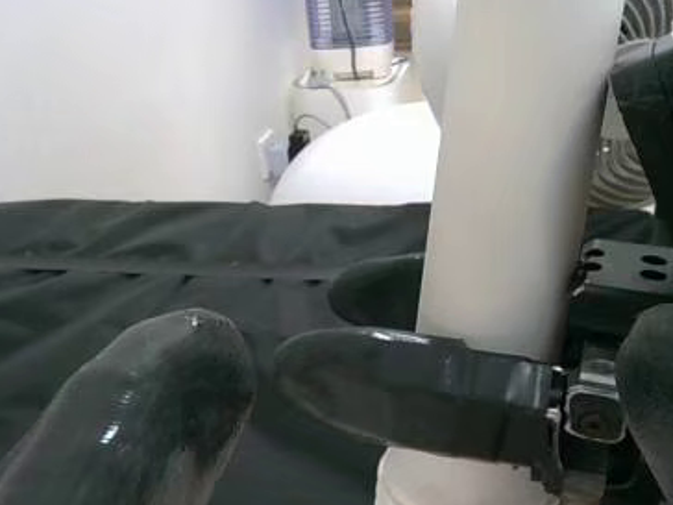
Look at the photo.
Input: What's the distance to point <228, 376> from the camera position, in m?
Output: 0.090 metres.
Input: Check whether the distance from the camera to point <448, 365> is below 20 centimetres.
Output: Yes.
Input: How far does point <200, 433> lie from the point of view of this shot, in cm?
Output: 8.0 centimetres.
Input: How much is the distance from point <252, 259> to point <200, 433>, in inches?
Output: 13.8 inches.
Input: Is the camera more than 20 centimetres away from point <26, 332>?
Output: Yes.
